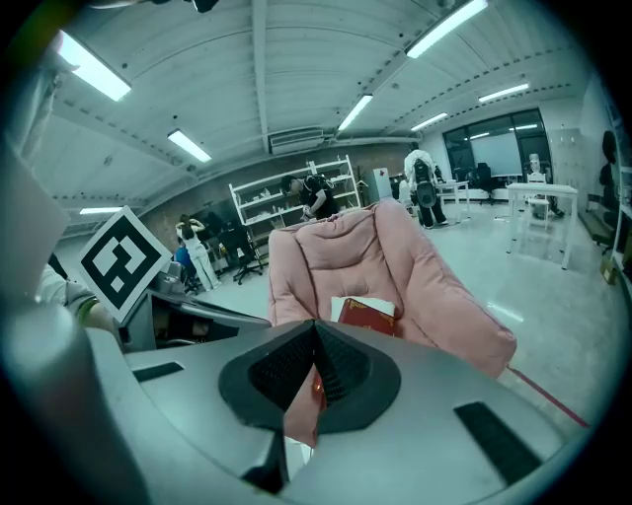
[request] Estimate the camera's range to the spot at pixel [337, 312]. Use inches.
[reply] 19.5 in
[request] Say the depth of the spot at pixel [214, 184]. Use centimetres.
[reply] 318.1 cm
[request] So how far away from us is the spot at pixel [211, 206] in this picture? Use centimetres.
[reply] 298.6 cm
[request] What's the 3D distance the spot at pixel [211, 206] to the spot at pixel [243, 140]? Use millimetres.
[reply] 1642 mm
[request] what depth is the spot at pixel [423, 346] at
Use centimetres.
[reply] 6.4 cm
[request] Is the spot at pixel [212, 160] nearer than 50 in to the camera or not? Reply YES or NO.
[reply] NO
